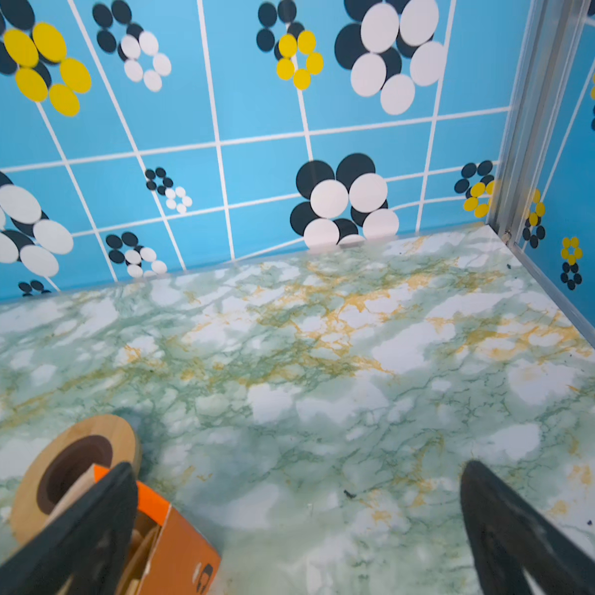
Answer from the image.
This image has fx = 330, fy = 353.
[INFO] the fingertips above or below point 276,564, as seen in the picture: above
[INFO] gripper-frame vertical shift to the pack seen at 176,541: 9.4 cm down
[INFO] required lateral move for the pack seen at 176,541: left
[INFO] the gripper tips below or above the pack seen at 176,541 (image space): above
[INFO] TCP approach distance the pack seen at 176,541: 3.4 cm
